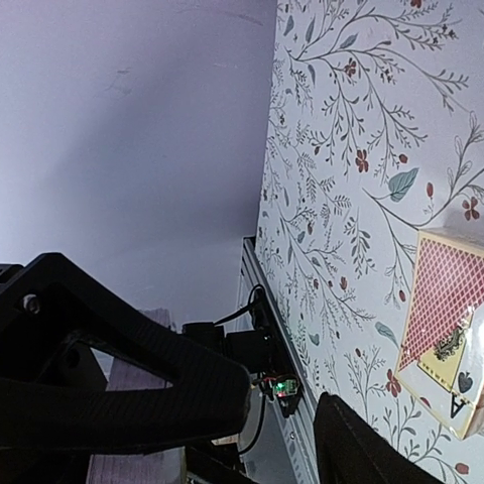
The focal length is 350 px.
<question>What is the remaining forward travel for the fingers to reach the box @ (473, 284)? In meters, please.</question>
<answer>0.037 meters</answer>
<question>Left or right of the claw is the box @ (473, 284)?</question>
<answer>Right</answer>
